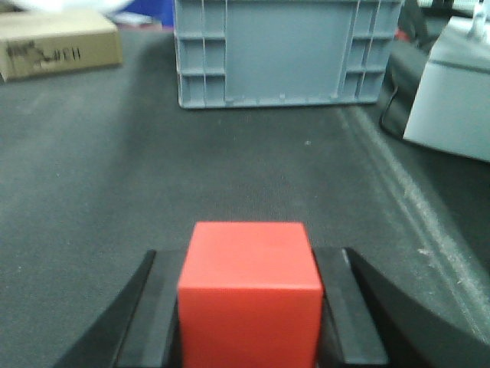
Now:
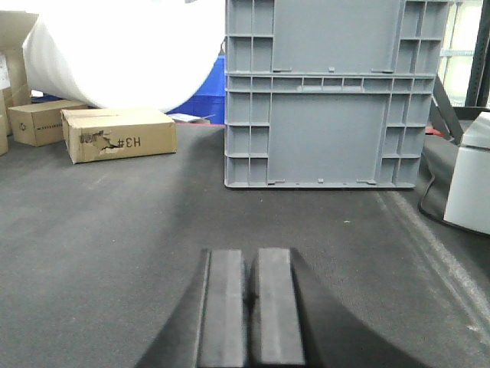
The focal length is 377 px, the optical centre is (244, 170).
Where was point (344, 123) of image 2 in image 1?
[308, 33]
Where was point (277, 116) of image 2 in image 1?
[234, 26]
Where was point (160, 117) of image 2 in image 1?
[100, 24]
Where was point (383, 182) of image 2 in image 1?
[346, 97]
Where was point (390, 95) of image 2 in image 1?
[357, 3]
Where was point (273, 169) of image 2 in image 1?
[231, 86]
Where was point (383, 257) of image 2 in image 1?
[341, 181]
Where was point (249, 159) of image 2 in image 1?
[204, 76]
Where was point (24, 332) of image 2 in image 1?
out of view
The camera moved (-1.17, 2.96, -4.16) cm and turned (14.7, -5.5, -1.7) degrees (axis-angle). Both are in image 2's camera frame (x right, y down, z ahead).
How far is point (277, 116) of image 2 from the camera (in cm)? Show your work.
In image 1: (234, 26)
Lens distortion: small
With the camera's turn undone = (234, 26) rotated by (-14.7, 5.5, 1.7) degrees = (273, 129)
Shift in y = 129 - 116 = 13 px
Pixels from centre = 129 - 170 = -41 px
Depth = (focal length × move down - pixels from centre × move ahead) / shift = (377 × 2.96 - (-41) × (-4.16)) / 13 = (1115.92 - 170.56) / 13 = 945.36 / 13 = 72.7 cm
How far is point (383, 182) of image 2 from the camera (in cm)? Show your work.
In image 1: (346, 97)
Lens distortion: small
With the camera's turn undone = (346, 97) rotated by (-14.7, 5.5, 1.7) degrees = (385, 198)
Shift in y = 198 - 182 = 16 px
Pixels from centre = 198 - 170 = 28 px
Depth = (focal length × move down - pixels from centre × move ahead) / shift = (377 × 2.96 - 28 × (-4.16)) / 16 = (1115.92 - (-116.48)) / 16 = 1232.4 / 16 = 77.0 cm
